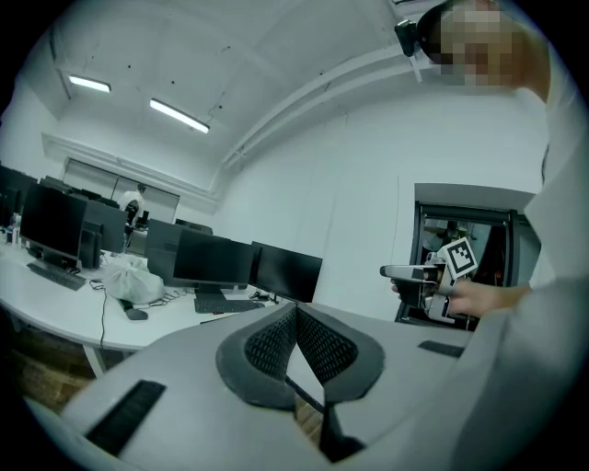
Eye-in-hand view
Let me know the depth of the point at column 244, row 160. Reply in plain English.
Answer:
In this image, the depth of the point at column 244, row 160 is roughly 3.04 meters.
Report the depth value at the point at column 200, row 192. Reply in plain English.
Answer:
From where the picture was taken, the point at column 200, row 192 is about 2.97 meters away.
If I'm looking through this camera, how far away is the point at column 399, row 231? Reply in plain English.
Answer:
The range from the camera to the point at column 399, row 231 is 0.71 meters.
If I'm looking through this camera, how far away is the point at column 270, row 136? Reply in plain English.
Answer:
In camera coordinates, the point at column 270, row 136 has a depth of 2.31 meters.
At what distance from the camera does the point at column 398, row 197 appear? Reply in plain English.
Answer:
The point at column 398, row 197 appears at a camera distance of 0.74 meters.
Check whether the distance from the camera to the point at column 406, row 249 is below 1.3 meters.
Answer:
Yes
